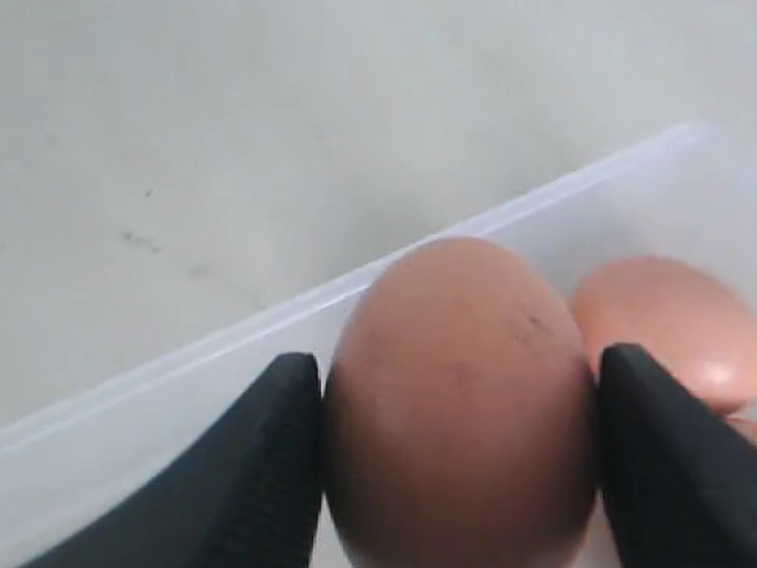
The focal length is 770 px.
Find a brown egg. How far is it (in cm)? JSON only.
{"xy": [461, 477], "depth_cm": 10.0}
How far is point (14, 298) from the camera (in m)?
0.261
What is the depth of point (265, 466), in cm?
8.9
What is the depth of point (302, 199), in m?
0.281
